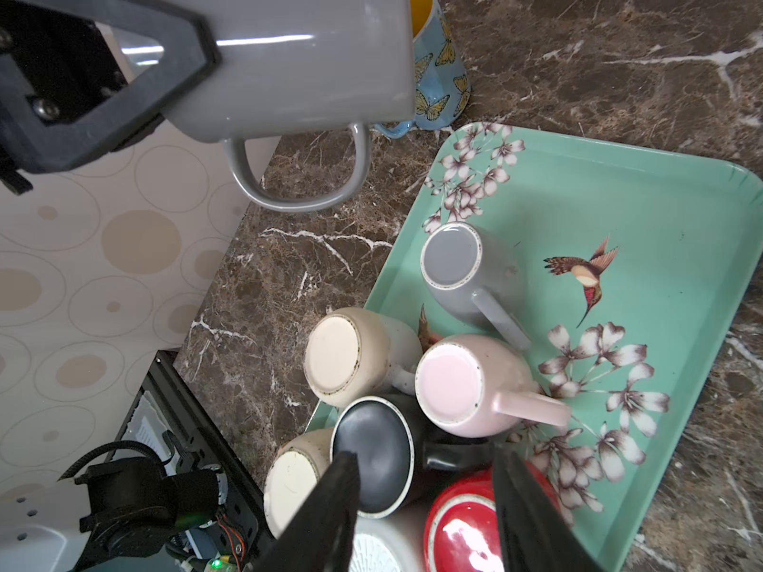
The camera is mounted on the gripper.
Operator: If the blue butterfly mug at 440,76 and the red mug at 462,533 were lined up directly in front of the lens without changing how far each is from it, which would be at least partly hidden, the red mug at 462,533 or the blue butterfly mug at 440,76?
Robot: the blue butterfly mug
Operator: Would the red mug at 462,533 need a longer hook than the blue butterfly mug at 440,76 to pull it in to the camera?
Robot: no
